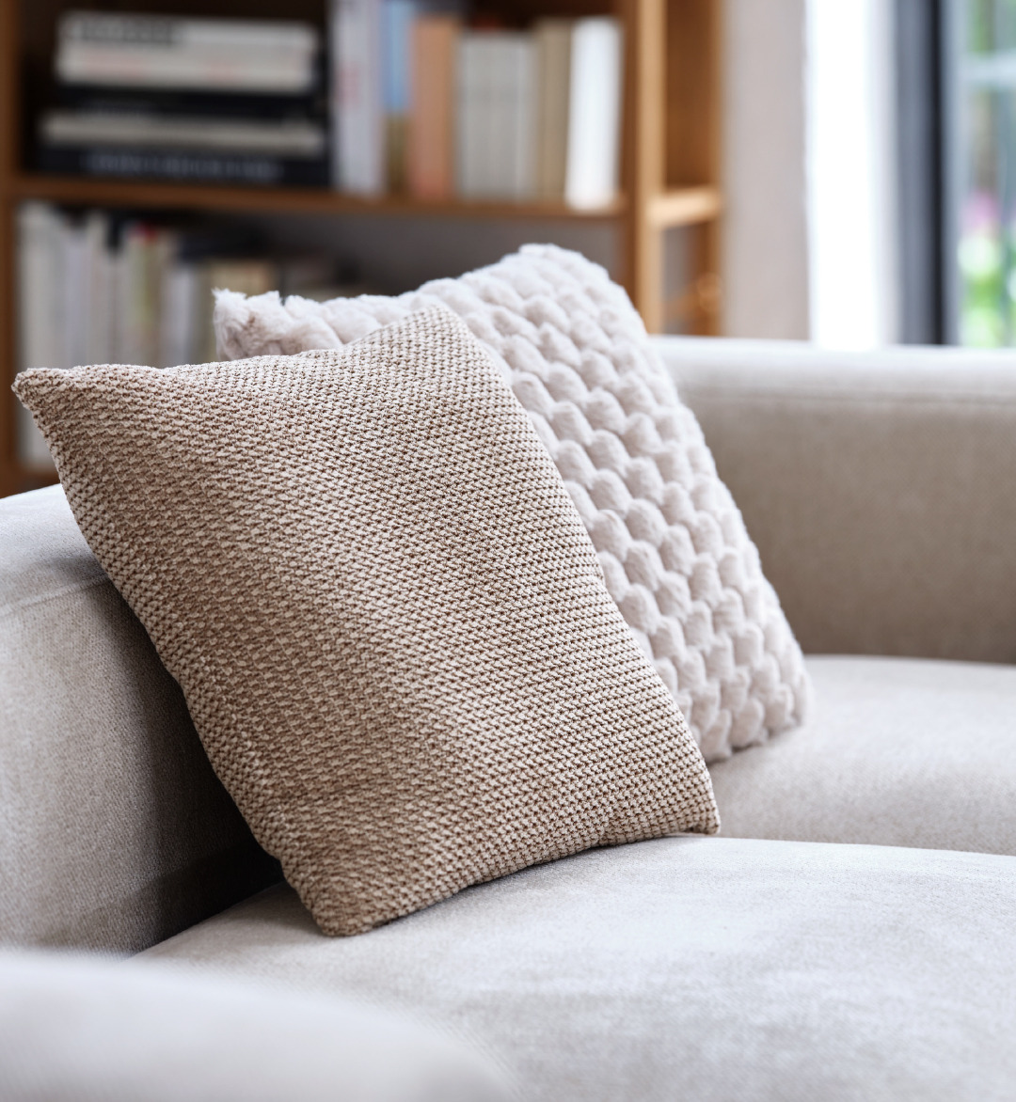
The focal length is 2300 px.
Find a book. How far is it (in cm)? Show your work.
Position in the image: (184, 165)
Opposite edges: (39, 157), (327, 174)
Size in the image = √((327 − 39)² + (174 − 157)²) = 289 px
True size ≈ 31.9 cm
Distance = focal length × true size ÷ size in the image = 2300 × 31.9 ÷ 289 = 253.9 cm
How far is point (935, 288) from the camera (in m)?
2.687
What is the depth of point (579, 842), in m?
1.545
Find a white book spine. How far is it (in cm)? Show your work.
Position in the image: (186, 53)
Opposite edges: (56, 49), (314, 59)
Size in the image = √((314 − 56)² + (59 − 49)²) = 258 px
True size ≈ 28.3 cm
Distance = focal length × true size ÷ size in the image = 2300 × 28.3 ÷ 258 = 252.3 cm
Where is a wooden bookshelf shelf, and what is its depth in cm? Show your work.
Position in the image: (278, 202)
Opposite edges: (8, 185), (621, 212)
Size in the image = √((621 − 8)² + (212 − 185)²) = 614 px
True size ≈ 67.2 cm
Distance = focal length × true size ÷ size in the image = 2300 × 67.2 ÷ 614 = 251.7 cm
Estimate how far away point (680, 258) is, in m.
2.622
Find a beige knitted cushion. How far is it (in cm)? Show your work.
Position in the image: (373, 612)
Opposite edges: (136, 369), (599, 843)
Size in the image = √((599 − 136)² + (843 − 369)²) = 663 px
True size ≈ 43.5 cm
Distance = focal length × true size ÷ size in the image = 2300 × 43.5 ÷ 663 = 150.9 cm
